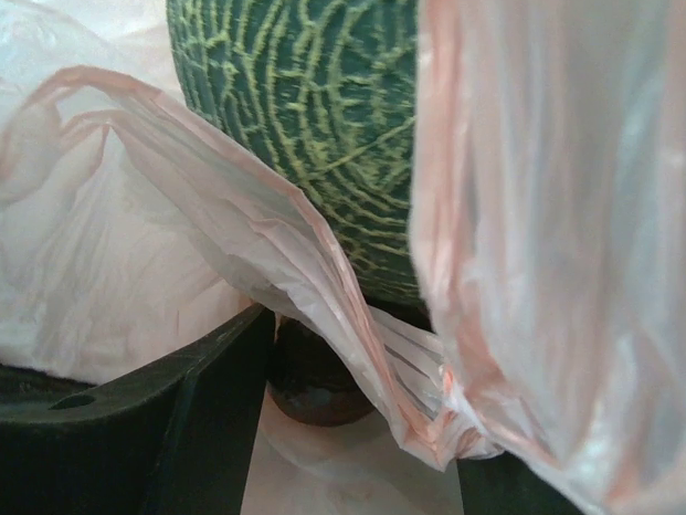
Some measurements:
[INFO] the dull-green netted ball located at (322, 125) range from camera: 7.7 cm
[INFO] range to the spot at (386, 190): 7.8 cm
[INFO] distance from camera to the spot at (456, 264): 6.7 cm
